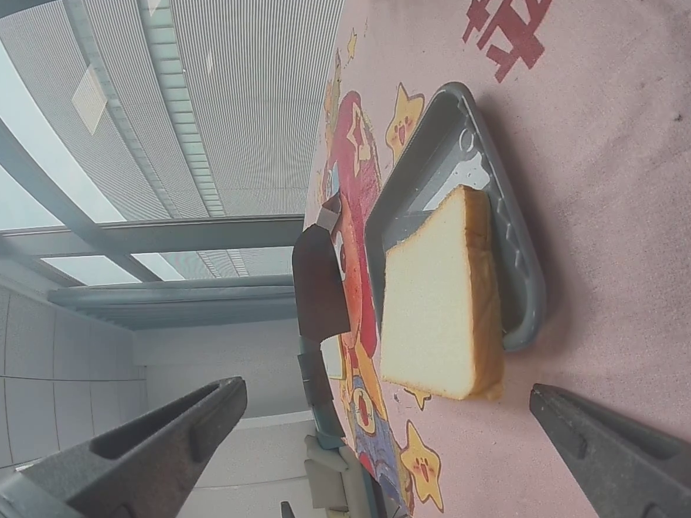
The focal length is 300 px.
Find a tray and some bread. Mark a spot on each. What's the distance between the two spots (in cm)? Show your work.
Tray: at (450, 152), depth ≈ 13.1 cm
Bread: at (443, 339), depth ≈ 10.5 cm
Difference in the image plane ≈ 7.5 cm
Depth difference = 13.1 − 10.5 = 2.6 cm
Distance = √(difference in the image plane² + depth difference²) = √(7.5² + 2.6²) = 7.9 cm
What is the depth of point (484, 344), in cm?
8.9
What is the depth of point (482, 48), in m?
0.11
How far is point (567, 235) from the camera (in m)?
0.08
